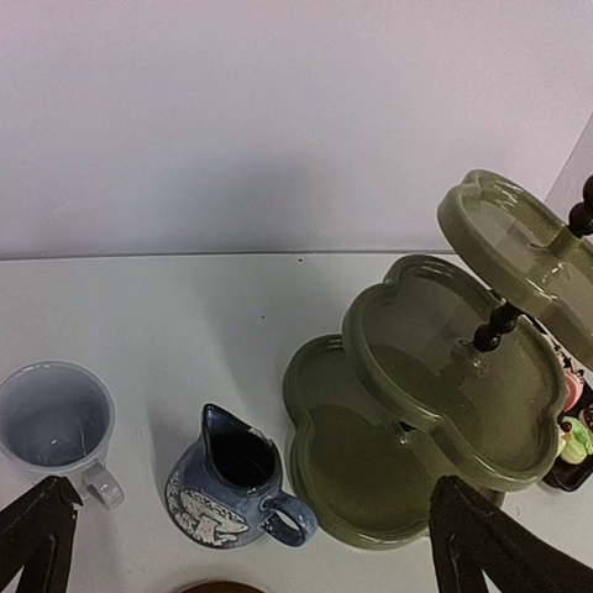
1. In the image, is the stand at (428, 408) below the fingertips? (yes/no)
no
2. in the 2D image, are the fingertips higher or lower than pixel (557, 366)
lower
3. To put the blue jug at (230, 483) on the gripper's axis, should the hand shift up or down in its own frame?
down
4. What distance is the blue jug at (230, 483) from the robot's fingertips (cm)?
18.1cm
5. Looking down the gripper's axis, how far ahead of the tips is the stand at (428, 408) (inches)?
5.7in
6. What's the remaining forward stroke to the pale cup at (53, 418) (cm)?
15.7cm
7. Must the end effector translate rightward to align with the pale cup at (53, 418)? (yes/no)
no
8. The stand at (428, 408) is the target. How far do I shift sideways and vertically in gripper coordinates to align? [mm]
right: 119mm; down: 100mm
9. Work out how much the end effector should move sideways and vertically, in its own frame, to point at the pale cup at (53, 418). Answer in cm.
left: 15.5cm; down: 12.5cm
